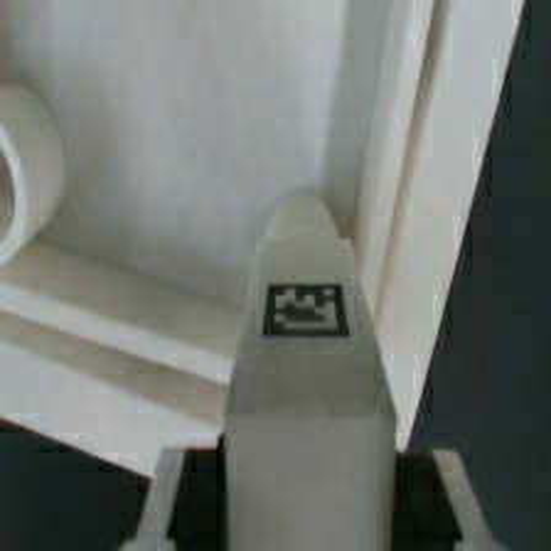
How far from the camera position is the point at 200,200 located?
161mm

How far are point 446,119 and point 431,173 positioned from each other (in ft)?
0.034

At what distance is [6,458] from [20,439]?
1.2 centimetres

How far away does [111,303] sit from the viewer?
152mm

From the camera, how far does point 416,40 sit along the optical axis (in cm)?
12.2

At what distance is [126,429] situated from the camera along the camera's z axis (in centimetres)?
15.4

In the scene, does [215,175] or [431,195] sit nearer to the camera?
[431,195]

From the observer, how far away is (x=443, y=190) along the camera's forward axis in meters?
0.129

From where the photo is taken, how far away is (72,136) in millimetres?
157

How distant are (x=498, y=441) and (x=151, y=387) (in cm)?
15.9

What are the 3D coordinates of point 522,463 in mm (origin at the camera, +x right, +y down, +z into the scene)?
(117, 52, 187)

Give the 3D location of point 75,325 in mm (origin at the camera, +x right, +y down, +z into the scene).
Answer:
(-76, 11, 145)

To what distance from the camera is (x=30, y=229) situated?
144 mm

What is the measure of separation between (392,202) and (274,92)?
0.052m

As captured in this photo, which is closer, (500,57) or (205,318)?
(500,57)

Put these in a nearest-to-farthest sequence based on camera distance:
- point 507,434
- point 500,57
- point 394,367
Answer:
point 500,57, point 394,367, point 507,434

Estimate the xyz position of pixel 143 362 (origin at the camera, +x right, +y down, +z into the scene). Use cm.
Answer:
(-5.4, 2.0, 15.4)

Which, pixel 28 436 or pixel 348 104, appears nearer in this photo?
pixel 348 104

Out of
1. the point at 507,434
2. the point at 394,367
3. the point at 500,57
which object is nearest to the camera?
the point at 500,57

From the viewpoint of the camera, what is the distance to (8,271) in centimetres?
14.8

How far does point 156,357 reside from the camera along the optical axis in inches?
5.77

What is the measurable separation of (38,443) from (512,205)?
226mm

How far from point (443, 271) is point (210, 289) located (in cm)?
9.3
